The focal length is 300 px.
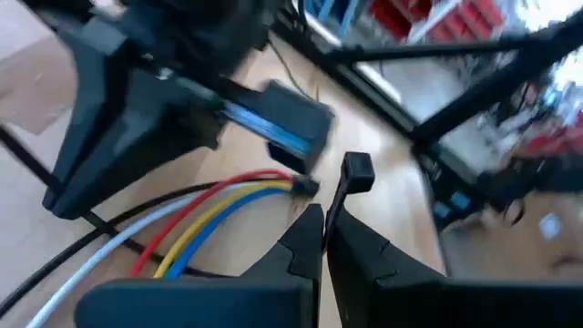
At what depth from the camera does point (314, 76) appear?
17.15 inches

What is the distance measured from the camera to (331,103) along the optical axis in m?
0.42

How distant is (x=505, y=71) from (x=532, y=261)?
254.4 centimetres

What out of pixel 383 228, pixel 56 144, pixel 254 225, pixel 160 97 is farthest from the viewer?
pixel 383 228

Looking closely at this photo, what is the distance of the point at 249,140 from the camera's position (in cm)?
27.2

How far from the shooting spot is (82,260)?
0.14 m

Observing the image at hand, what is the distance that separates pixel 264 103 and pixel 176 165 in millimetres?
122

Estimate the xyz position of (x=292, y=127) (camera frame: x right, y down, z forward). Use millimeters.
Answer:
(0, -15, 112)

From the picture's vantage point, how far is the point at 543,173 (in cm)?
55.3

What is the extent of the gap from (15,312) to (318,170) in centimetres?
24.6

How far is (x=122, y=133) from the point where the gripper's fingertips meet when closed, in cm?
9.1

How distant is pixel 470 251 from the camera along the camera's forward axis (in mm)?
2505

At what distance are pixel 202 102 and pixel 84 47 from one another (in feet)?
0.18

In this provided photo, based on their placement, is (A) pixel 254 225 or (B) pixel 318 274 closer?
(B) pixel 318 274

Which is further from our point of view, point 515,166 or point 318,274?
point 515,166

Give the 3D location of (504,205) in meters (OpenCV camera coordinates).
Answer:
(0.440, 0.081, 0.610)

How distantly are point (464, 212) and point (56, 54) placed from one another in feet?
2.27

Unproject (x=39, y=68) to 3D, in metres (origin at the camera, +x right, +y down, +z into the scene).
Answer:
(-0.160, -0.062, 0.184)

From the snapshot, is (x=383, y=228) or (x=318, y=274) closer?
(x=318, y=274)

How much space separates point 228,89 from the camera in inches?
5.07

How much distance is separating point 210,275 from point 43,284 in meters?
0.08

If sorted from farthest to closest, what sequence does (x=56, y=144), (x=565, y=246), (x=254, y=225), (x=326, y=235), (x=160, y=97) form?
(x=565, y=246), (x=254, y=225), (x=56, y=144), (x=160, y=97), (x=326, y=235)

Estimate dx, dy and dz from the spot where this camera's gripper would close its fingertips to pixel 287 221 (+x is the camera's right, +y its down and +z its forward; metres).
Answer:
(-0.015, 0.027, 0.138)

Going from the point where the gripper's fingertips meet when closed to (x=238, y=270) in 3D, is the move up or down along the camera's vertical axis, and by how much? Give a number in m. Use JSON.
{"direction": "down", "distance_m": 0.050}

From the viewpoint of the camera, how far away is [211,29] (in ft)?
0.42

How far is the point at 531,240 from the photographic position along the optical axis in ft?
7.71

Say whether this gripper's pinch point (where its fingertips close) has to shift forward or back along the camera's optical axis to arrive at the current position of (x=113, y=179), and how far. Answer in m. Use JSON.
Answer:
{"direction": "forward", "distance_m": 0.022}
